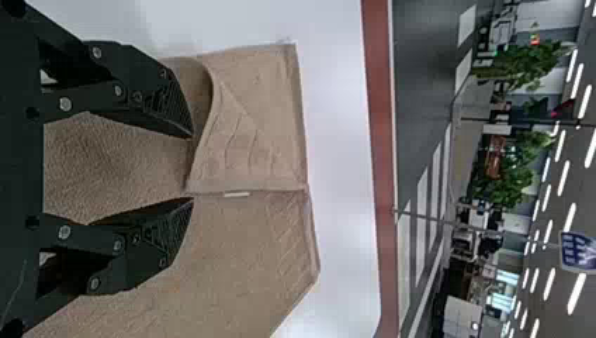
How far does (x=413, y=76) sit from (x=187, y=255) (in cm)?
390.7

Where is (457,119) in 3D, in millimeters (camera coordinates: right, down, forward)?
(3259, -995, 6193)

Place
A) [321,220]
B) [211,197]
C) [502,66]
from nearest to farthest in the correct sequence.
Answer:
1. [211,197]
2. [321,220]
3. [502,66]

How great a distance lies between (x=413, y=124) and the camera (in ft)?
13.030

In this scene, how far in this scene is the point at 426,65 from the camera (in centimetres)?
406.7

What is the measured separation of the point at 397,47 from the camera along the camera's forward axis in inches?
120.75

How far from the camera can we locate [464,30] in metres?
6.039

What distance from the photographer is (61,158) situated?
17.5 centimetres

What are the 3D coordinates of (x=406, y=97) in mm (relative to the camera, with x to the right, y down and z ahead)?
(1274, -817, 3558)

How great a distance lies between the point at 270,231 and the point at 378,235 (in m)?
3.300

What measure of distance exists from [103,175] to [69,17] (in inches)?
3.71

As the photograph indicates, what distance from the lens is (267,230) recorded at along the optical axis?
0.341 m

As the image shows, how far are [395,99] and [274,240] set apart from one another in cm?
320.8

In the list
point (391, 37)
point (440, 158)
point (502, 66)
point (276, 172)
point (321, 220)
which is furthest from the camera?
point (502, 66)

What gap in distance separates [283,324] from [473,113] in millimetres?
7136

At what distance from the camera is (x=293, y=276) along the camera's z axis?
0.399 metres

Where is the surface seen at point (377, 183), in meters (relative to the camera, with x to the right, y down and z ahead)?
(0.829, 0.168, 3.189)

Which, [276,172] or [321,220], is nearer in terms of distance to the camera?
[276,172]

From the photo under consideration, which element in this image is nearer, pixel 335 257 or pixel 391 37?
pixel 335 257

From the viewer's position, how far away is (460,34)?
572.2 centimetres

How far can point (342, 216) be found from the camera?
1.718ft

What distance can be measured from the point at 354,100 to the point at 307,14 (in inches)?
6.88

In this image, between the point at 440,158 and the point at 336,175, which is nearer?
the point at 336,175
